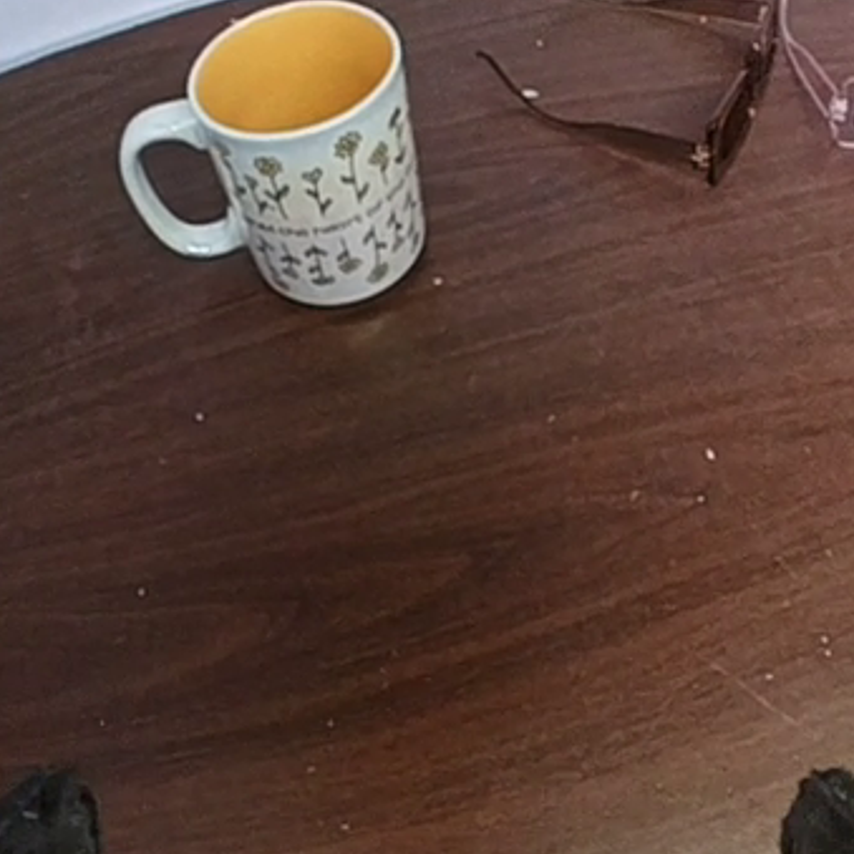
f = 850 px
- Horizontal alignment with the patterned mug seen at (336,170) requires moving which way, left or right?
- left
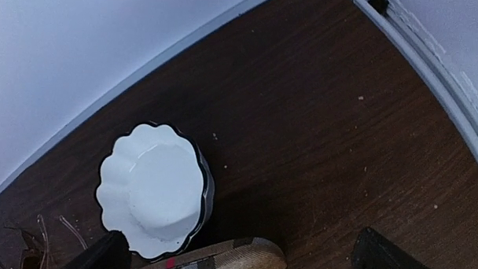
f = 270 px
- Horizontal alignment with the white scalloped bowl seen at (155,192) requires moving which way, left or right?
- left
